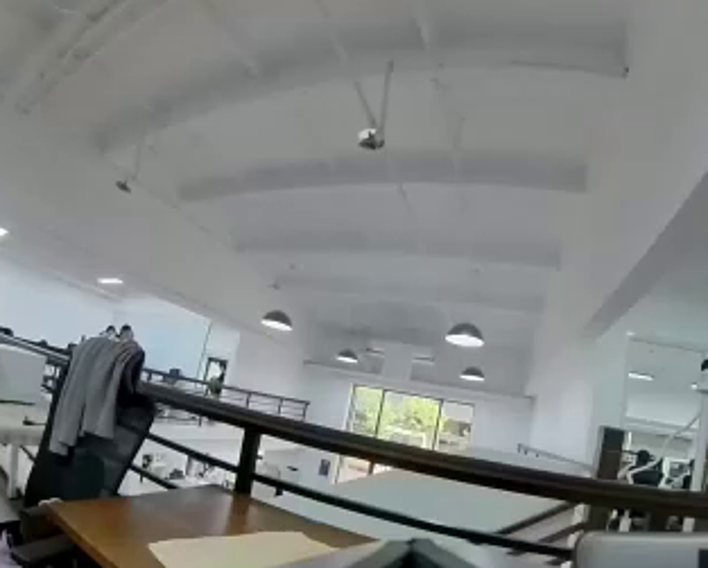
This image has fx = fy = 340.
The camera is separated from the spot at pixel <494, 342> by 5.2 m.
From the viewpoint of this photo, the spot at pixel <249, 471> is 1.1 m away.
The real-world distance between the spot at pixel <394, 200> and the spot at pixel <365, 87> is approximately 1.5 m.
The range from the camera to the spot at pixel <247, 132> is 3.5 m.
The camera sees the spot at pixel <394, 152> at a depth of 3.4 m.
